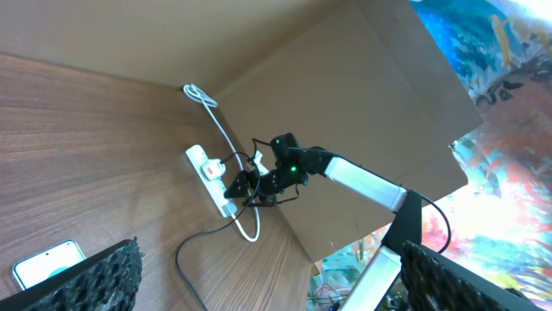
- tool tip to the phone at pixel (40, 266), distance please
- 349 millimeters.
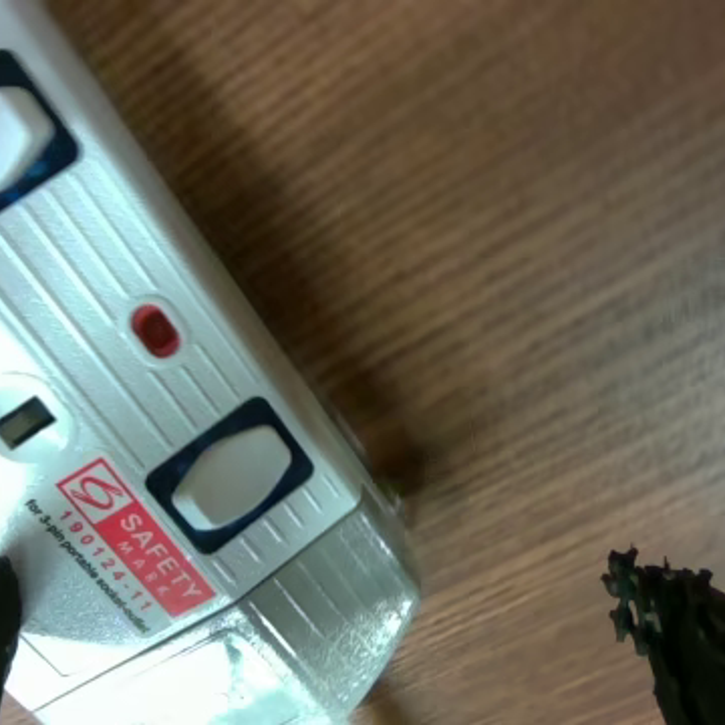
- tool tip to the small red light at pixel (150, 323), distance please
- 47 millimeters.
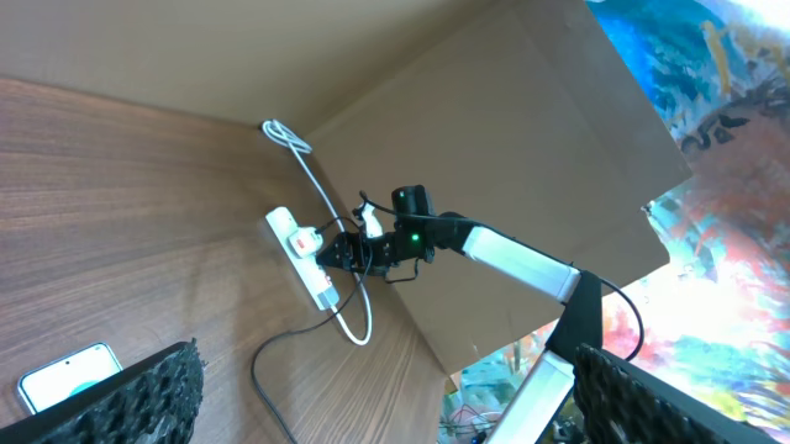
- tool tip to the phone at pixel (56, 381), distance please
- 348 millimeters.
